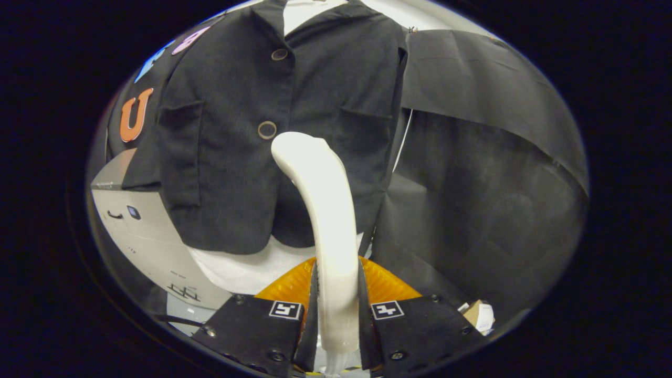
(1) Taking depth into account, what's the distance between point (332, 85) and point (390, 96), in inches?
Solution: about 4.0 in
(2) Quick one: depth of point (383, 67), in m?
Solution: about 0.194 m
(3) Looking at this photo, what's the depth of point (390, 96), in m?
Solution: about 0.227 m
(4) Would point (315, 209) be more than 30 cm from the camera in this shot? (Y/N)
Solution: N
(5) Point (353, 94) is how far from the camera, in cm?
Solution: about 20.2 cm
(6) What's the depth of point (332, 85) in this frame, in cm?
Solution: about 18.6 cm
